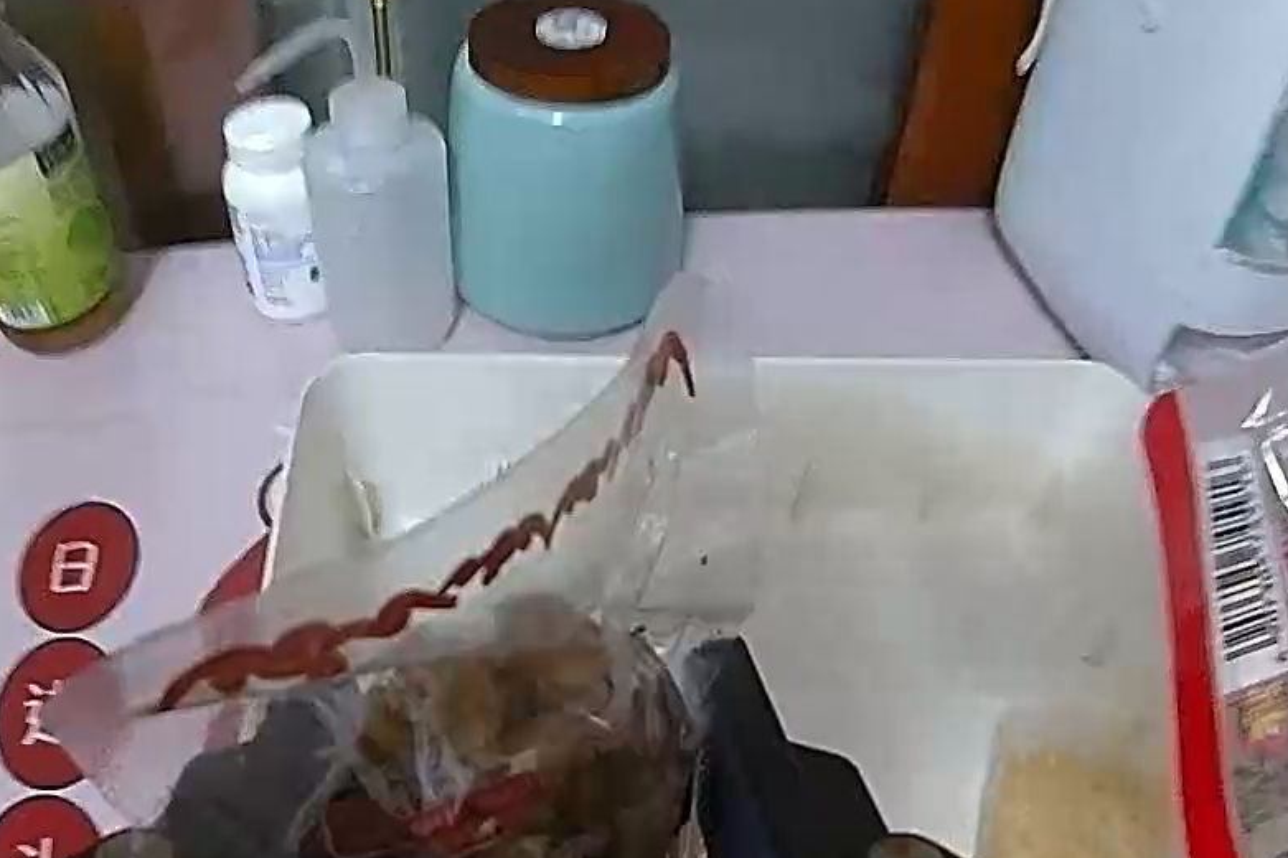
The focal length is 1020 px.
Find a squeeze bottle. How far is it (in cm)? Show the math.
Pixel: (373, 216)
Opposite edges: (310, 208), (446, 156)
Size in pixels = sqrt((446 - 310)**2 + (208 - 156)**2) = 146 px
Physical size ~ 6.1 cm
Depth = focal length * physical size / size in pixels = 1020 * 6.1 / 146 = 42.6 cm
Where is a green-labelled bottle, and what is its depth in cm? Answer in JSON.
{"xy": [7, 167], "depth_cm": 39.3}
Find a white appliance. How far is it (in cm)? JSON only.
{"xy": [1252, 88], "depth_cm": 30.0}
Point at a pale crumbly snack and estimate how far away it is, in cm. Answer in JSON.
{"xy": [1072, 809], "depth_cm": 28.6}
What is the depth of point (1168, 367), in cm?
41.7
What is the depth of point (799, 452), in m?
0.379
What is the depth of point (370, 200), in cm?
40.9
